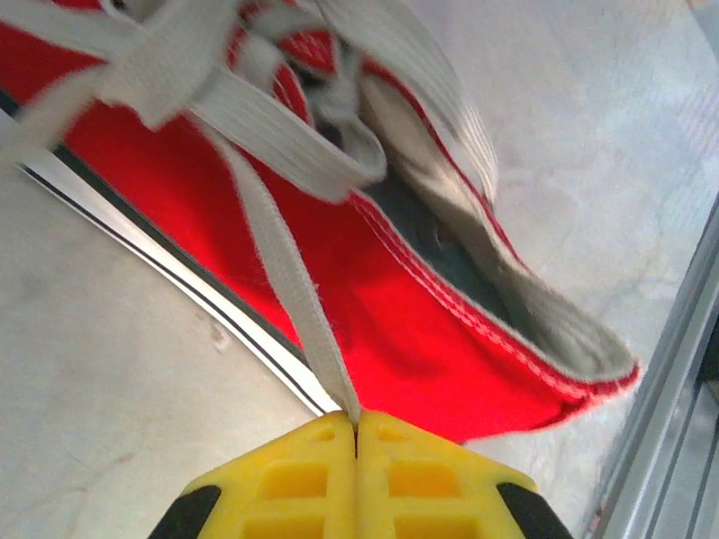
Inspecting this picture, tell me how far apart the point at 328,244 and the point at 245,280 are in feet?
0.07

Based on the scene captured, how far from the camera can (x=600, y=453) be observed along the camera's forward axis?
0.21 m

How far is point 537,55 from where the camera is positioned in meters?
0.27

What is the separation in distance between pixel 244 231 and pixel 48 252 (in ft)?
0.17

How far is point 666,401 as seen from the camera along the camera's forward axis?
25.5 cm

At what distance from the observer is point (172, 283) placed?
0.414 feet

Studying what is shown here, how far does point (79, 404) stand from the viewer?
10.8 cm

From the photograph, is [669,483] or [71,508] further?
[669,483]

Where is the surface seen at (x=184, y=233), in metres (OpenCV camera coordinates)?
(-0.039, -0.009, 0.102)

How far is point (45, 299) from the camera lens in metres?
0.11

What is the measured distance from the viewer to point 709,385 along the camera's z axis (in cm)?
28.5

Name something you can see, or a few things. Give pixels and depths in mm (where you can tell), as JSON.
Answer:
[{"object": "white laces", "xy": [294, 294]}, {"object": "red canvas", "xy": [427, 337], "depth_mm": 111}]

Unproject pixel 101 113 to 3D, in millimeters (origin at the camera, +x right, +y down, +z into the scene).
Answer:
(-53, -33, 93)

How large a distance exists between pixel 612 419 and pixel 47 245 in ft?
0.82

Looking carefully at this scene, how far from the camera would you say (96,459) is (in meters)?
0.11

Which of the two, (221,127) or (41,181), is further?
(41,181)

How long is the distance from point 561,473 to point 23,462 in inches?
7.76

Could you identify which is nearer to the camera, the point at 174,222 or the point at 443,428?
the point at 174,222
